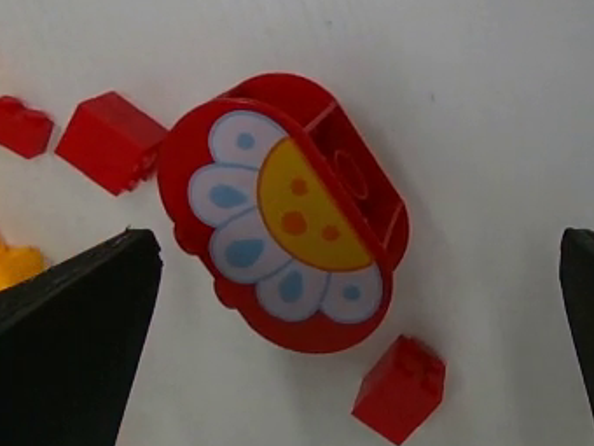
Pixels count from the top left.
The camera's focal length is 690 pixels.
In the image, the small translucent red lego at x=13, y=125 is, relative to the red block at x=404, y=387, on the left.
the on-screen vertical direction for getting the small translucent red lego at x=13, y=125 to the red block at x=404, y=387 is down
